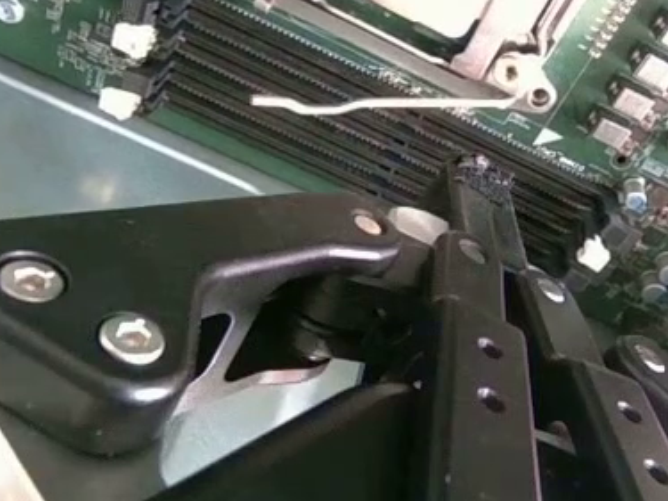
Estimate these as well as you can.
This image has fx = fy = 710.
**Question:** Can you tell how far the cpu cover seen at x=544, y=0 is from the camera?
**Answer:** 0.17 metres.

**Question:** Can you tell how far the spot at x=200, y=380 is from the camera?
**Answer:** 0.10 metres.

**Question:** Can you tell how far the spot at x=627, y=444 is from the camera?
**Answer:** 0.08 metres.

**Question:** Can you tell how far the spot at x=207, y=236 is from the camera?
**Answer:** 0.09 metres.

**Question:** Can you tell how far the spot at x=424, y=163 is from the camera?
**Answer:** 0.21 metres.

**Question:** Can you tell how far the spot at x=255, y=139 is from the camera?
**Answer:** 0.22 metres.

